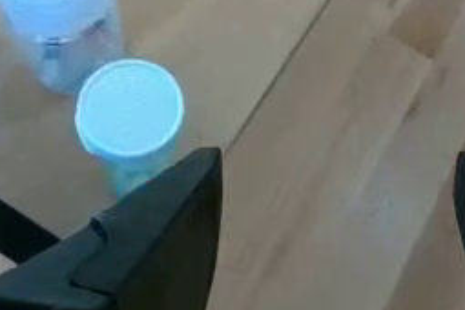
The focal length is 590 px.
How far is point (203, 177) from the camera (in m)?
0.091
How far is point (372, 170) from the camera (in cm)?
37.1
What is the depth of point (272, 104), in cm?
37.8
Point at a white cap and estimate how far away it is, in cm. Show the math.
Pixel: (132, 108)
Edges: (76, 120), (183, 98)
Apparent span = √((183 - 76)² + (120 - 98)²) = 109 px
Actual span ≈ 2.7 cm
Depth = focal length × actual span / apparent span = 590 × 2.7 / 109 = 14.6 cm
